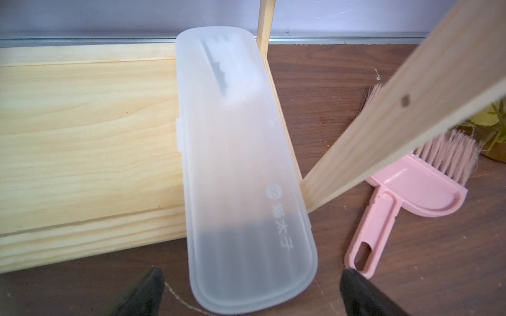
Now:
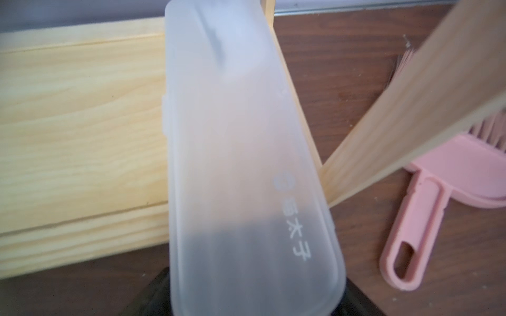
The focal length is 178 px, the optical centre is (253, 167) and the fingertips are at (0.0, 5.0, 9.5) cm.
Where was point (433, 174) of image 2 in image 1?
[389, 189]
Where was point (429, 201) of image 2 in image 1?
[385, 210]
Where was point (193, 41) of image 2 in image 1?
[200, 70]
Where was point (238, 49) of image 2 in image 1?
[237, 79]
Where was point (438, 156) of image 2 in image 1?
[394, 174]
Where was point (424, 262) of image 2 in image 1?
[377, 258]
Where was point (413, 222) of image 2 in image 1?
[371, 227]
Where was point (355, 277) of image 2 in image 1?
[324, 270]
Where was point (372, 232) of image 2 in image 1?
[340, 234]
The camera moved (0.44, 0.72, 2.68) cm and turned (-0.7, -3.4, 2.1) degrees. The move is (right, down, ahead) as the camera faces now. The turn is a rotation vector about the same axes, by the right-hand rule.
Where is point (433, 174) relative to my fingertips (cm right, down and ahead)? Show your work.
Match in image 1: (389, 189)
Lens distortion: small
Corrected for the turn = (389, 189) rotated by (0.7, 3.4, -2.1) degrees = (407, 182)
Parallax in x = 407 − 433 = -26 px
Pixels from centre = 407 − 253 = 154 px
Depth = (focal length × move right − pixels from centre × move ahead) ÷ parallax = (178 × 0.44 − 154 × 2.68) ÷ (-26) = (78.32 − 412.72) ÷ (-26) = -334.4 ÷ (-26) = 12.9 cm
Right of the camera ≈ 13.2 cm
Down from the camera ≈ 0.4 cm
Offset = (right, down, depth) − fingertips = (13.2, 0.4, 12.9) − (0.0, 5.0, 9.5) = (13.2, -4.6, 3.4) cm
Would the fingertips close on that exact spot? no
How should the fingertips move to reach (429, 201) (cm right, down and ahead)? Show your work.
Match in image 1: (385, 210)
Lens distortion: small
Corrected for the turn = (385, 210) rotated by (0.7, 3.4, -2.1) degrees = (403, 204)
Parallax in x = 403 − 429 = -26 px
Pixels from centre = 403 − 253 = 150 px
Depth = (focal length × move right − pixels from centre × move ahead) ÷ parallax = (178 × 0.44 − 150 × 2.68) ÷ (-26) = (78.32 − 402) ÷ (-26) = -323.68 ÷ (-26) = 12.4 cm
Right of the camera ≈ 12.4 cm
Down from the camera ≈ 2.2 cm
Offset = (right, down, depth) − fingertips = (12.4, 2.2, 12.4) − (0.0, 5.0, 9.5) = (12.4, -2.8, 2.9) cm
Would the fingertips close on that exact spot? no
